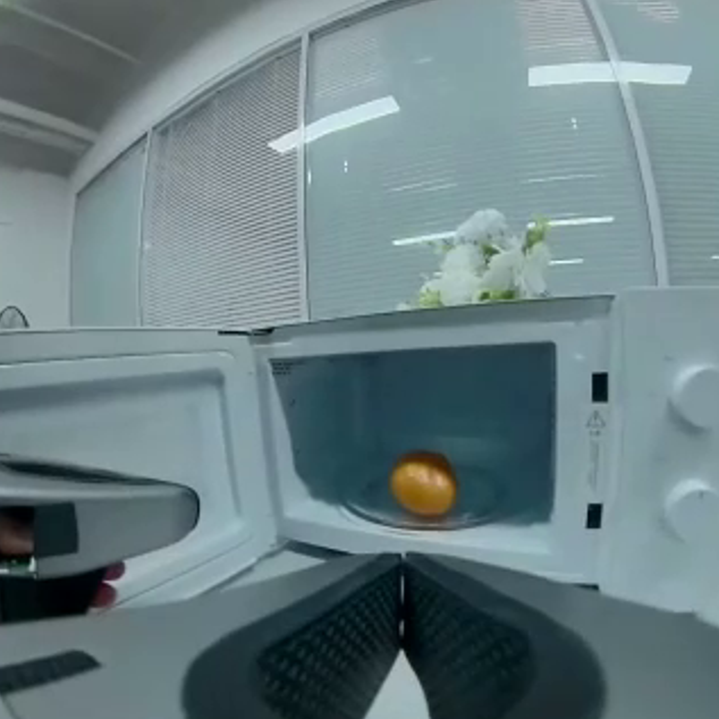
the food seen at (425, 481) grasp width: 7 cm
